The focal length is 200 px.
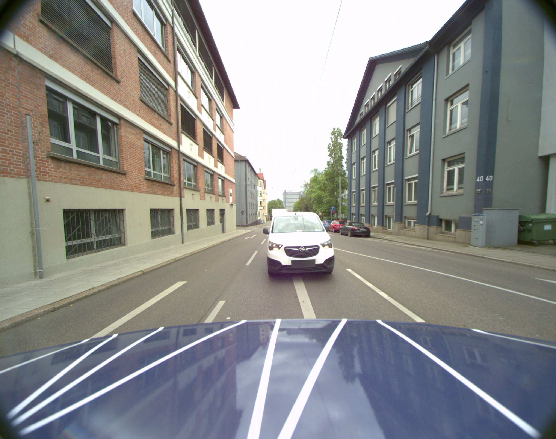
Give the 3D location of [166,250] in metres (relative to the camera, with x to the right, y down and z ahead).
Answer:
(-6.22, 1.61, 10.84)

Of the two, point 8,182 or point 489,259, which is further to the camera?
point 489,259

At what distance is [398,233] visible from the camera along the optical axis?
16993 millimetres

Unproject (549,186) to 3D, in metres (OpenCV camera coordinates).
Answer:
(13.17, -1.70, 9.52)

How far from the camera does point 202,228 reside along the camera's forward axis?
16.4 metres

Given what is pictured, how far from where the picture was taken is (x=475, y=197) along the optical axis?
10356 millimetres

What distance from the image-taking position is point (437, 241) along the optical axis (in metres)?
12.7

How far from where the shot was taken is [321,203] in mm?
50953

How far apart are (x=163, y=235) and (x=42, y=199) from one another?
19.1 feet

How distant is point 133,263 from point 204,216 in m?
9.46

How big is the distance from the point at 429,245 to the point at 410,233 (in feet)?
12.2

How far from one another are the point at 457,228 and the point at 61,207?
726 inches

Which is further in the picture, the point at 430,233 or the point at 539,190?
the point at 430,233

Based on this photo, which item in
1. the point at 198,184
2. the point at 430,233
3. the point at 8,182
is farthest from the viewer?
the point at 198,184

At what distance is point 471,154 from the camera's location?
34.9 feet

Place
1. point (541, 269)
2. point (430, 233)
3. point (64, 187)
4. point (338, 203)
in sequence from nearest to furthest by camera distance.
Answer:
point (64, 187)
point (541, 269)
point (430, 233)
point (338, 203)

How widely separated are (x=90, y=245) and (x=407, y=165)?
20.0m

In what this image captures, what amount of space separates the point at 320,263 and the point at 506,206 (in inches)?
475

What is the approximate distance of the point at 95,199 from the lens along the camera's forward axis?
22.6 ft

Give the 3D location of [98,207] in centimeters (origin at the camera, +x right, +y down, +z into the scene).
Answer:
(-645, -51, 697)

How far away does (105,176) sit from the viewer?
7347mm

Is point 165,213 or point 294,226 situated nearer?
point 294,226

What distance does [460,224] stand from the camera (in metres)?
11.2
